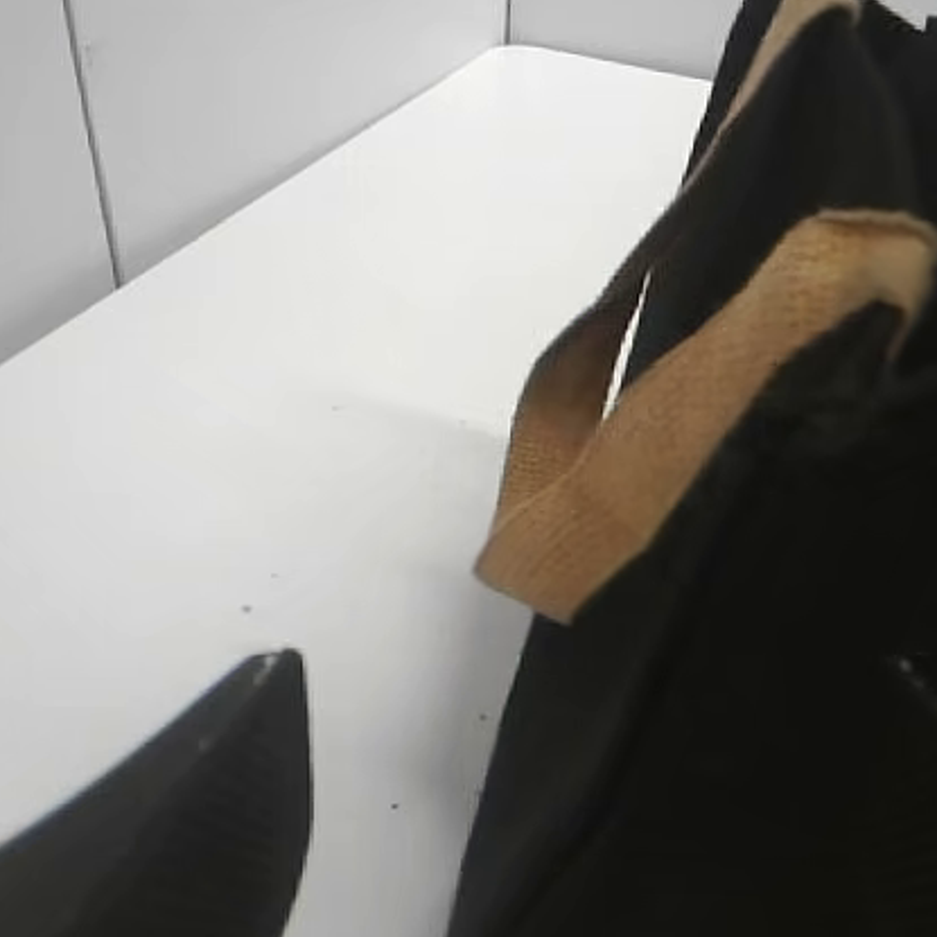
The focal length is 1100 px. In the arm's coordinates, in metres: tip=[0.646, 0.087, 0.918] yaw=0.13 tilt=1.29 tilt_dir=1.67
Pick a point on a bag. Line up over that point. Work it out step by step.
Bag: at (888, 723)
Going straight down, the gripper lands: below the image
Gap right in the image ≈ 0.027 m
Gap up in the image ≈ -0.007 m, ignoring height (the point only appears above the landing spot because of the viewpoint)
Image right, in the arm's axes = (cos(yaw), sin(yaw)) = (cos(0.13), sin(0.13)) = (0.992, 0.130)
Image up, in the arm's axes = (-sin(yaw), cos(yaw)) = (-0.130, 0.992)
Move = gap right × image right + gap up × image up = 0.027 × (0.992, 0.130) + (-0.007) × (-0.130, 0.992) = (0.028, -0.003) m
Goal = tip + move = (0.646, 0.087) + (0.028, -0.003) = (0.674, 0.084) m
Distance to move = √(0.028² + (-0.003)²) = 0.028 m
Lined up to begin with (within 0.02 m)? 0.028 ≥ 0.02, so no
